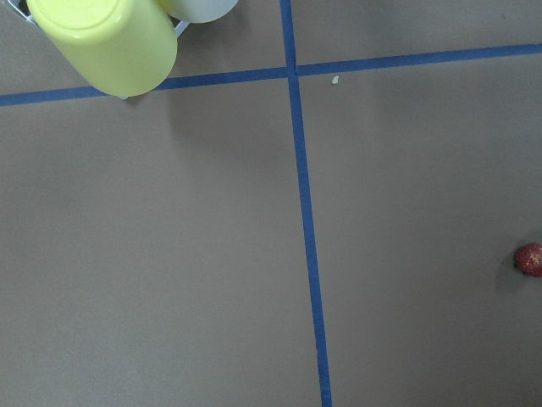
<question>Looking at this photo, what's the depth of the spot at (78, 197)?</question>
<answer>363 mm</answer>
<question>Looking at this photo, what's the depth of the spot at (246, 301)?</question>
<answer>373 mm</answer>
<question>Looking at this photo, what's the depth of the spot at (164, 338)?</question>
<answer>371 mm</answer>
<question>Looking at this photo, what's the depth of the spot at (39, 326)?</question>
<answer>367 mm</answer>
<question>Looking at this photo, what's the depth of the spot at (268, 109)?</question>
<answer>366 mm</answer>
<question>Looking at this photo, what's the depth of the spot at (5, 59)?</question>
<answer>356 mm</answer>
